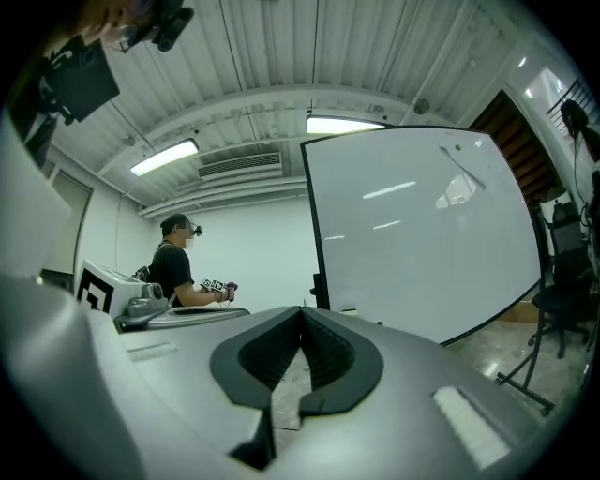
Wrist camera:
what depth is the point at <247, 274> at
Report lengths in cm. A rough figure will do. 237 cm.
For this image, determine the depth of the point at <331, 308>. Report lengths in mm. 414 mm.
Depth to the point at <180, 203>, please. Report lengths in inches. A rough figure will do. 88 in.
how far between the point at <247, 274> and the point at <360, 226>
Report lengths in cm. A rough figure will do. 234 cm.
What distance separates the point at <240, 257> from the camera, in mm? 2419 mm.
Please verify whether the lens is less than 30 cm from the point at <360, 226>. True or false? False.
